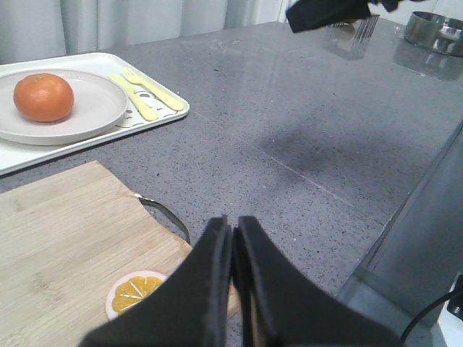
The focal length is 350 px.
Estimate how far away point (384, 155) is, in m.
0.58
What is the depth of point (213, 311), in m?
0.07
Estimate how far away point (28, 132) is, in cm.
46.4
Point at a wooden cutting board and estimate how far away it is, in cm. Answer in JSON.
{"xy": [76, 229], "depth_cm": 33.7}
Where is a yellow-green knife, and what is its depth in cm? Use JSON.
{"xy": [148, 113], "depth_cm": 54.8}
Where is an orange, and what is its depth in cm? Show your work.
Pixel: (44, 95)
Opposite edges: (44, 73), (44, 121)
Size in pixels = 121 - 73 = 48 px
Real size ≈ 6.5 cm
Depth = focal length · real size / size in pixels = 350 · 6.5 / 48 = 47.4 cm
